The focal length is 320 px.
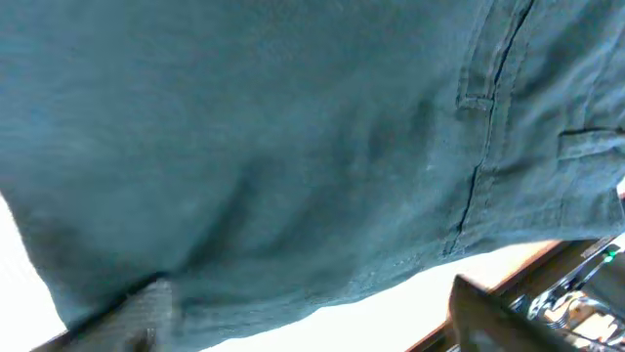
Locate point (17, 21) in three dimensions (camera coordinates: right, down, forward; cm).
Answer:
(-6.4, -3.3, 6.8)

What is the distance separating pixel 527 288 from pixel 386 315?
0.19 meters

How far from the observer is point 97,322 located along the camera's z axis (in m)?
0.06

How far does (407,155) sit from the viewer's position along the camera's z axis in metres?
0.15

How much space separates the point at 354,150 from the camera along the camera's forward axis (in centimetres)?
13.4

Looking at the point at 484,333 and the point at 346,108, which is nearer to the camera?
the point at 484,333

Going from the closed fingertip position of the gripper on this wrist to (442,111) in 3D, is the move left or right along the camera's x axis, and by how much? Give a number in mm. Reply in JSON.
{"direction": "right", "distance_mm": 61}

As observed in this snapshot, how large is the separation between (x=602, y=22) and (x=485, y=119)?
0.08 meters

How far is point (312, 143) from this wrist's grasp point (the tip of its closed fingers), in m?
0.05

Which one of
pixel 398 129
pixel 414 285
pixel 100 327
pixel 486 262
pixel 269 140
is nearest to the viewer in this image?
pixel 100 327

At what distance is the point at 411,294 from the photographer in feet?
0.80

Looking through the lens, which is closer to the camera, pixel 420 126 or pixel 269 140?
pixel 269 140

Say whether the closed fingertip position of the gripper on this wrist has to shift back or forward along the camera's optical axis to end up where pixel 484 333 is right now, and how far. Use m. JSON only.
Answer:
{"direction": "back", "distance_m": 0.021}

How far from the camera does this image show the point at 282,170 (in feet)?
0.40

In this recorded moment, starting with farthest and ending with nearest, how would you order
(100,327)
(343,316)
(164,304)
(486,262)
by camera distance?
1. (486,262)
2. (343,316)
3. (164,304)
4. (100,327)

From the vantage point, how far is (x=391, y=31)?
11.3 centimetres

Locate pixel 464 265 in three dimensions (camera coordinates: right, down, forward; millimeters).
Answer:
(124, 72, 258)

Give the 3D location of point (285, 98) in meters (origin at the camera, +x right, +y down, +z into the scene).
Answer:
(-0.009, -0.026, 0.106)

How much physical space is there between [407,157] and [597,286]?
356mm

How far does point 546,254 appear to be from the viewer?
344 mm

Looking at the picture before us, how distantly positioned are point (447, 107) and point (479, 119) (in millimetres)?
27

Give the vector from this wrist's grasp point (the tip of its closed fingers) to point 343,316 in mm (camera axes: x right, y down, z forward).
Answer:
(21, 59, 115)

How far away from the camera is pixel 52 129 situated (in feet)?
0.26

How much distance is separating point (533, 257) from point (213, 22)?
1.268ft

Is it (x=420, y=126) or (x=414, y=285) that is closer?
(x=420, y=126)

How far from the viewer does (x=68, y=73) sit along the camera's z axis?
2.97 inches

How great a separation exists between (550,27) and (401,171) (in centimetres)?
10.0
